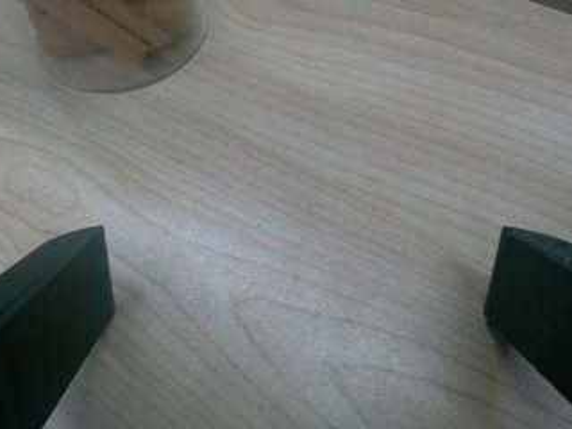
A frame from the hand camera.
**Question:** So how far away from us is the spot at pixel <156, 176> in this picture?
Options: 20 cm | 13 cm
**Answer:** 13 cm

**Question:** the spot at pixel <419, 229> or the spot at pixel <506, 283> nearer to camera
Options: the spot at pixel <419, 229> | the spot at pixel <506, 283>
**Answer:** the spot at pixel <506, 283>

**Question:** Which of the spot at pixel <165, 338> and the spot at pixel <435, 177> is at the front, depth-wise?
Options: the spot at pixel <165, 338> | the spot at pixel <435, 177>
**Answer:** the spot at pixel <165, 338>

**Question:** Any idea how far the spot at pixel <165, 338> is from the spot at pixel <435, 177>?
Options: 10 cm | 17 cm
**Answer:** 10 cm

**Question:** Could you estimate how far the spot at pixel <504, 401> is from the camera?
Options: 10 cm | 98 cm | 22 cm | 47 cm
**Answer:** 10 cm

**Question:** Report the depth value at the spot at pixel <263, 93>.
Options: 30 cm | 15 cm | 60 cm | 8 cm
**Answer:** 15 cm

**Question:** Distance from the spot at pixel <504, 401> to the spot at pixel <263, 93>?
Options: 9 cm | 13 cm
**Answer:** 13 cm

